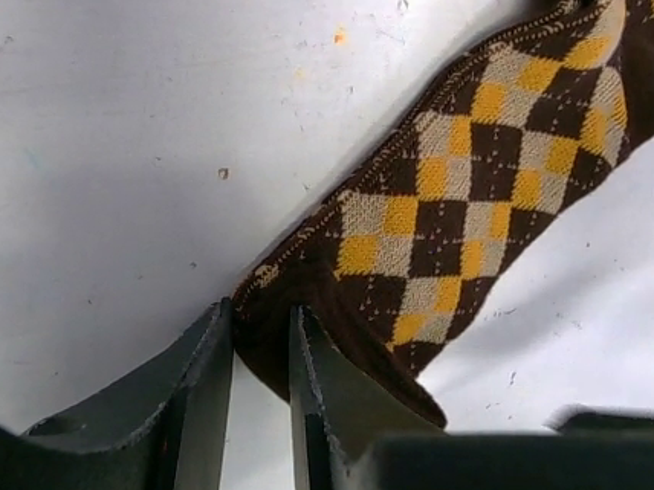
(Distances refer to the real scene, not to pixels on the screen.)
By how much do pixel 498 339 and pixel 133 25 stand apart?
178 mm

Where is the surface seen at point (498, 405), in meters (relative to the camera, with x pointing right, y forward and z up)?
(0.071, 0.253, -0.067)

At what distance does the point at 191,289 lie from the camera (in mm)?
142

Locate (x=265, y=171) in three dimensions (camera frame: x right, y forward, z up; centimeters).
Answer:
(-1.5, 14.3, 1.8)

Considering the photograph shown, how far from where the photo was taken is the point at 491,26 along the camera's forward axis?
0.565 ft

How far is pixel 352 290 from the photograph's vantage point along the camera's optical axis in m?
0.162

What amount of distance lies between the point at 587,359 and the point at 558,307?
53 millimetres

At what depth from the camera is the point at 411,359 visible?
190 mm

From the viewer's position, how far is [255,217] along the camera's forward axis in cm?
14.6

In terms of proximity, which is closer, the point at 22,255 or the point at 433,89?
the point at 22,255

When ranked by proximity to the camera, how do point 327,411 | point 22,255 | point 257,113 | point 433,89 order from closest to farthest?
point 327,411, point 22,255, point 257,113, point 433,89

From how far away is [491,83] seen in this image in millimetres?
167

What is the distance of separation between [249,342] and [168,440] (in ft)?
0.236

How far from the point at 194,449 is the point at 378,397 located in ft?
0.113

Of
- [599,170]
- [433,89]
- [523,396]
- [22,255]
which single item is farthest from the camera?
[523,396]

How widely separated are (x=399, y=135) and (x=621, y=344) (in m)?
0.210

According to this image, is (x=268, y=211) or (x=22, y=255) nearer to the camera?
(x=22, y=255)

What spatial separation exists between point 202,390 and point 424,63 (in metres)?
0.105

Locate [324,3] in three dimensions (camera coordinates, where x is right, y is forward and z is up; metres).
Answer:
(-0.001, 0.137, 0.055)

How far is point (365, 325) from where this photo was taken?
0.165 metres

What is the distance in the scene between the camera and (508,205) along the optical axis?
188mm

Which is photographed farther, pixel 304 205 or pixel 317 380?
pixel 304 205

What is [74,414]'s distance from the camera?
3.03 inches
